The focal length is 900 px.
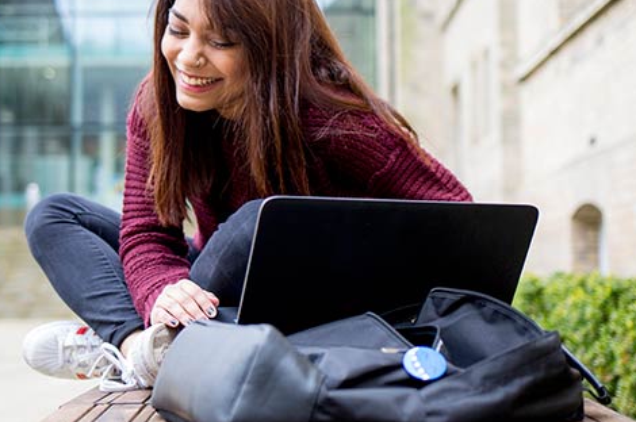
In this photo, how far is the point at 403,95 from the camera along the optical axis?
17945mm

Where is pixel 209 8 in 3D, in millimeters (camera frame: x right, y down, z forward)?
(-237, -440, 1955)

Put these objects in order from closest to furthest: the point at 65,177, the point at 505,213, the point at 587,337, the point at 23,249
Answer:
the point at 505,213 < the point at 587,337 < the point at 23,249 < the point at 65,177

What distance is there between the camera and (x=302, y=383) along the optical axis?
1.29 m

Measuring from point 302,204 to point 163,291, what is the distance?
0.57 m

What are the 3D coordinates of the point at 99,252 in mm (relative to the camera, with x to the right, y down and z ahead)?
(-599, 113, 2443)

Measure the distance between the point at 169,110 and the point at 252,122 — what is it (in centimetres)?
29

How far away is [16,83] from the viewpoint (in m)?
21.4

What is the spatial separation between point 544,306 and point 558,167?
11.5 feet

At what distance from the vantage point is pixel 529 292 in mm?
6569

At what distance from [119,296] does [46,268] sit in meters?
0.35

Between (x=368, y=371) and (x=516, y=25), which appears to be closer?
(x=368, y=371)

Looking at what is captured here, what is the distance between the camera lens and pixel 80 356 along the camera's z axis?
2.45 meters

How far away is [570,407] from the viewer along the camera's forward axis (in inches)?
60.4

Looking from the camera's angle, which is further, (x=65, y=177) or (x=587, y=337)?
(x=65, y=177)

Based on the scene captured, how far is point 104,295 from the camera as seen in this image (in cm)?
233

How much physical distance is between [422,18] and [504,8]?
6.42 m

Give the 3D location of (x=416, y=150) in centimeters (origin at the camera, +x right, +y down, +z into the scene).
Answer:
(23, -14, 210)

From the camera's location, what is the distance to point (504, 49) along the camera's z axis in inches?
475

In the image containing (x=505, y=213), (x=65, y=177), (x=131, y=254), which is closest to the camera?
(x=505, y=213)

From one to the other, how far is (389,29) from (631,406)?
16059 millimetres

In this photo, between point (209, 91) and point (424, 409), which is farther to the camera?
point (209, 91)

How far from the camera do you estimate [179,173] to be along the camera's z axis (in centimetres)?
222
